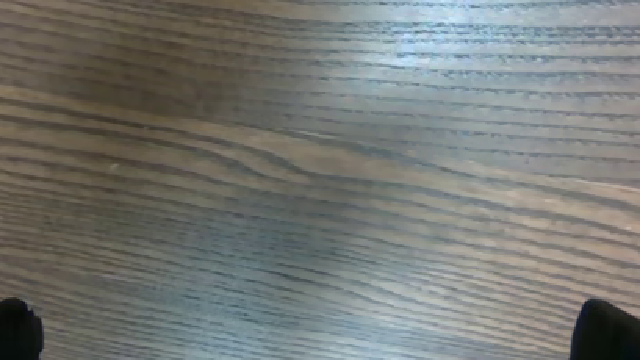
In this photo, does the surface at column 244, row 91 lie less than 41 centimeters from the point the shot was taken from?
Yes.
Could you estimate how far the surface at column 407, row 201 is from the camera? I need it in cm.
About 19.5 centimeters.
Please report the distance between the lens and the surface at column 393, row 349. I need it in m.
About 0.214 meters.
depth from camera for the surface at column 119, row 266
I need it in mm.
About 203 millimeters.
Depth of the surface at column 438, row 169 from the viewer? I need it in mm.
About 191 millimeters.
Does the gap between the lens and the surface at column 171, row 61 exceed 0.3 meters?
No.
